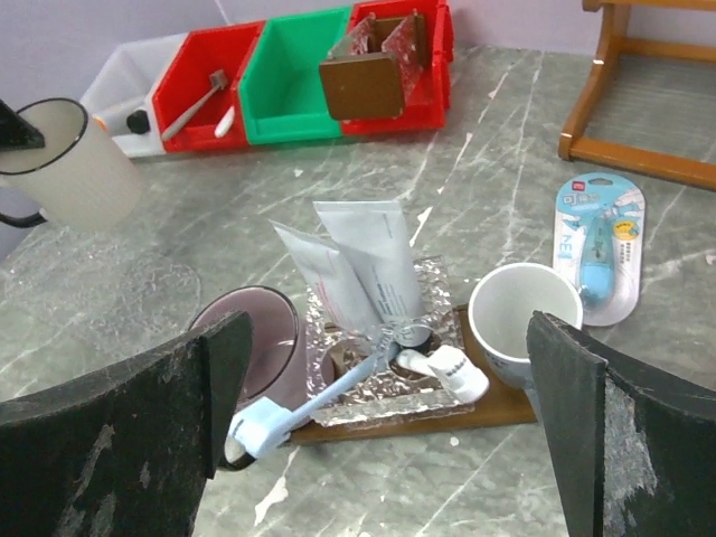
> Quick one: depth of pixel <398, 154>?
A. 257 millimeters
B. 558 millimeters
B
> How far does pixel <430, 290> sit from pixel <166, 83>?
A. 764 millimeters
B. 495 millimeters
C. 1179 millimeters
B
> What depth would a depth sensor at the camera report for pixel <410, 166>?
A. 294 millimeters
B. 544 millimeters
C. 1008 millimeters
B
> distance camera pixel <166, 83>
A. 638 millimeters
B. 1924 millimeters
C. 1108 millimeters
A
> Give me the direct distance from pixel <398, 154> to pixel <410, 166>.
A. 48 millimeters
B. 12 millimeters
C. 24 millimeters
C
